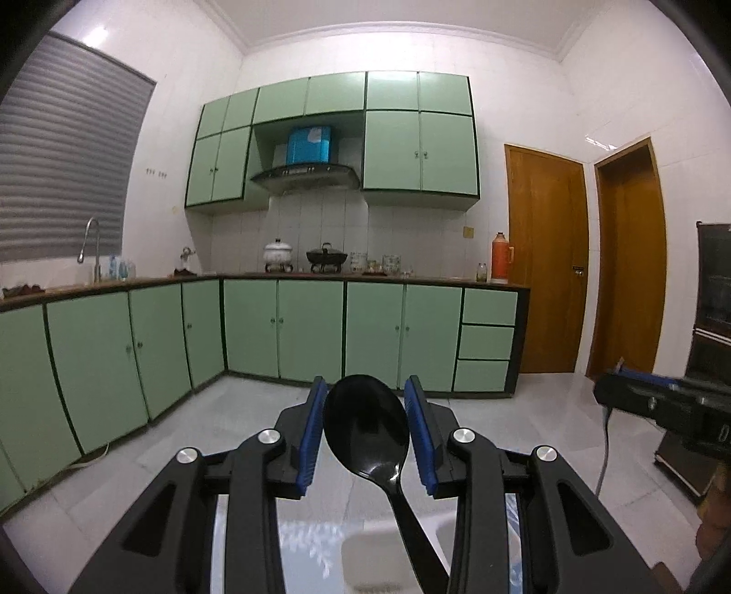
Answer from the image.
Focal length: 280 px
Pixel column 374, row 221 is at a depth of 2.21 m.
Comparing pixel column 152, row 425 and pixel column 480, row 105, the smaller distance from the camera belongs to pixel column 152, row 425.
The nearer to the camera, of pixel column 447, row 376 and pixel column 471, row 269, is pixel column 447, row 376.
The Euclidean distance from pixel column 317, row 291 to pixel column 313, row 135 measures 1.26 m.
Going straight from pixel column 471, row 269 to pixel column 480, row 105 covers 1.59 m.
